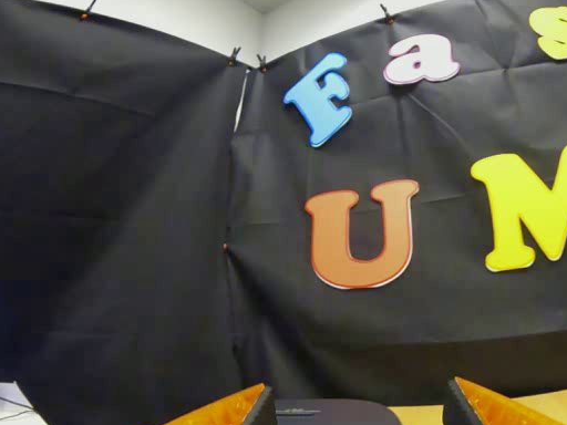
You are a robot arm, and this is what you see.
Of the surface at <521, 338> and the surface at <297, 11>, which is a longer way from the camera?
surface at <297, 11>

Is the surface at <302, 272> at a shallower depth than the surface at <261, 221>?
yes

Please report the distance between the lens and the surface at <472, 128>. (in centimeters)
73.9

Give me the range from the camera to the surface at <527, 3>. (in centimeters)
67.7

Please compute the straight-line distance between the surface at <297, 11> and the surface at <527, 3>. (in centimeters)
152.8

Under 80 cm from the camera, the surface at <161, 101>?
no

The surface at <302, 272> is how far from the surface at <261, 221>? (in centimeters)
24.0

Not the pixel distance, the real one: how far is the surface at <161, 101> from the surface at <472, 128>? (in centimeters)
92.7

